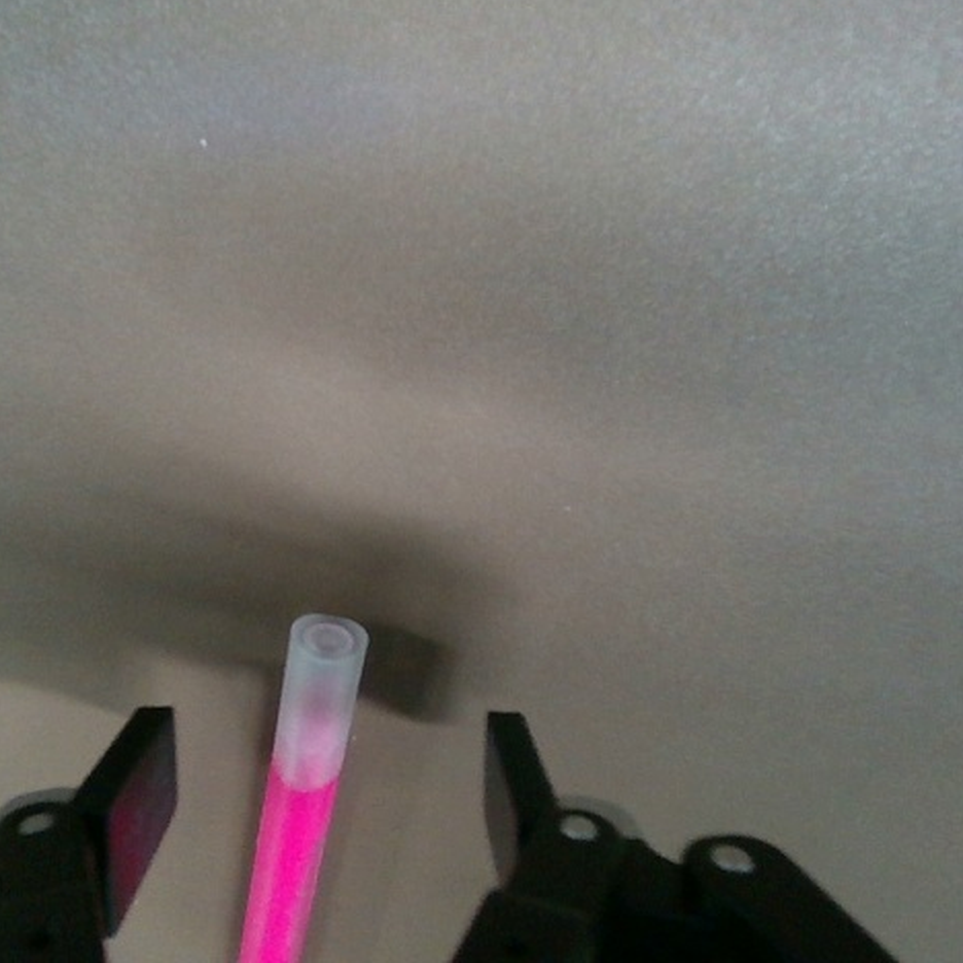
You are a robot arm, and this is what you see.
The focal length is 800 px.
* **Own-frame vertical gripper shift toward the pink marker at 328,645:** Up.
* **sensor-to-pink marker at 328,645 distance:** 6 inches.
